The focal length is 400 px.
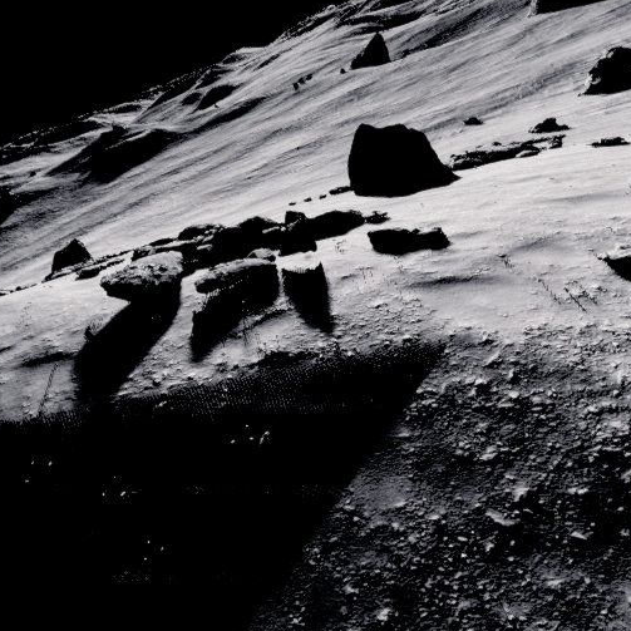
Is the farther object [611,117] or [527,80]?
[527,80]

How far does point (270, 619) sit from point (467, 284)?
4196 millimetres

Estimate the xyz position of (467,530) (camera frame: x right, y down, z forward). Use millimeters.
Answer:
(1105, 1571, 2897)

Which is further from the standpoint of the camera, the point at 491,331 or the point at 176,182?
the point at 176,182

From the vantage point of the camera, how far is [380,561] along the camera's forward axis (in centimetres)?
291

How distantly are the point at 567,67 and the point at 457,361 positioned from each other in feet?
167

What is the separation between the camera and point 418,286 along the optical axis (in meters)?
5.37

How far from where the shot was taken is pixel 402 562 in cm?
287

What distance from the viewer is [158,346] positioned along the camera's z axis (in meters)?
5.44

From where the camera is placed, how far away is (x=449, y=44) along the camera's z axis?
8314 cm

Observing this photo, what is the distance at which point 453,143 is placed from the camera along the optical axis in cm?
3209

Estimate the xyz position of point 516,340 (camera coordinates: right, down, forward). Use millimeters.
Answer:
(1955, 255, 3981)

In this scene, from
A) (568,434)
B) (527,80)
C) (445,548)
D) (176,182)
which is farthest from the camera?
(176,182)

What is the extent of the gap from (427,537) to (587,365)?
204 centimetres

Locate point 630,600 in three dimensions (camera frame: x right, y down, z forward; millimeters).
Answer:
(1870, 1698, 2373)

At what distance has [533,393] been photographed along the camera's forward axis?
3.51m

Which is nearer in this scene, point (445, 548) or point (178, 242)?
point (445, 548)

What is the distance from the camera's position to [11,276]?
5688cm

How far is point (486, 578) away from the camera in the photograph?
2652mm

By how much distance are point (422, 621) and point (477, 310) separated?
10.1 ft

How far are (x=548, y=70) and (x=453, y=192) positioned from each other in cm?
4440

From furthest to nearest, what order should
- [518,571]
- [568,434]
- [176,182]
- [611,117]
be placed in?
[176,182]
[611,117]
[568,434]
[518,571]

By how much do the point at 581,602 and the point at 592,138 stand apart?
1982 centimetres
